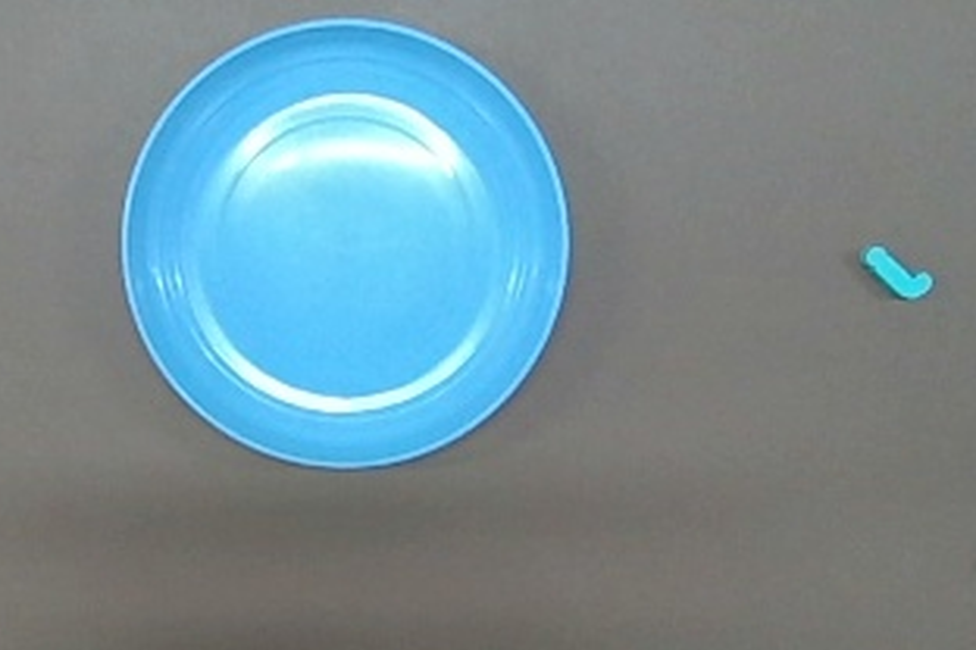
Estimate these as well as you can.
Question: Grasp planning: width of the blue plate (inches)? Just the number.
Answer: 7.8

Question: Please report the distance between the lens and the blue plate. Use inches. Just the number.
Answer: 21.8

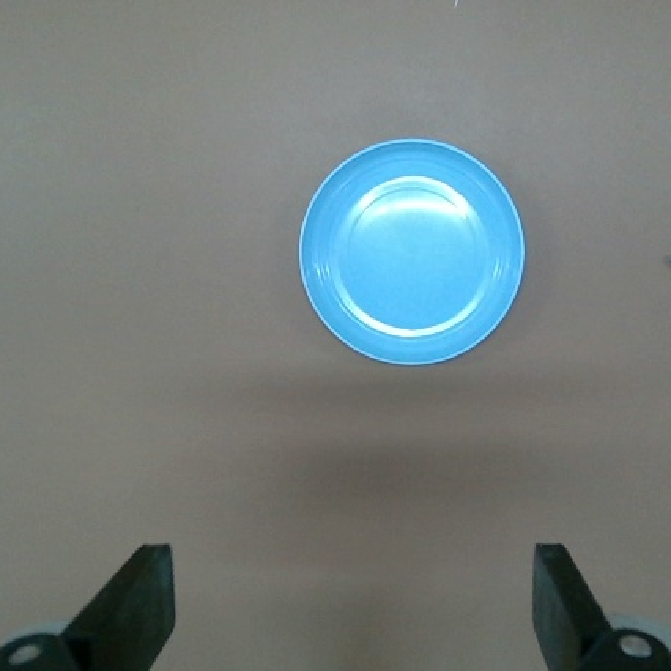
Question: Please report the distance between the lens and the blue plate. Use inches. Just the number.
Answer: 21.8

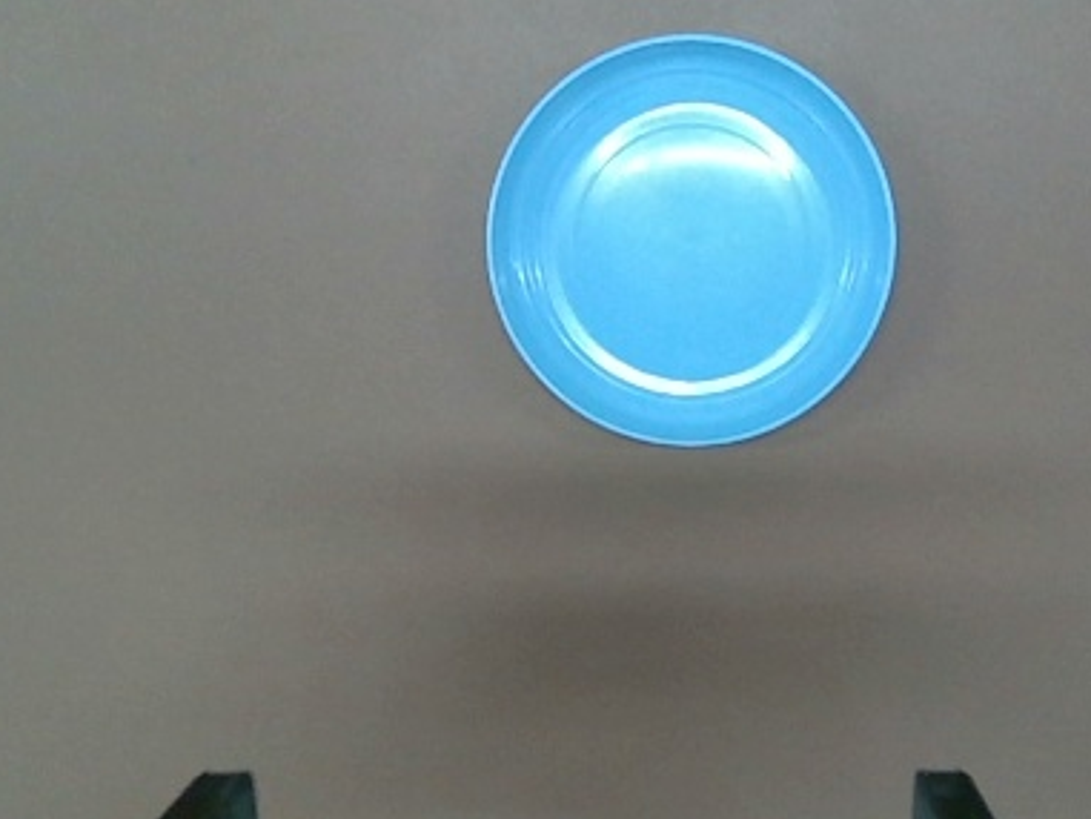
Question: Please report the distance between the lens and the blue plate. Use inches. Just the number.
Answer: 21.8

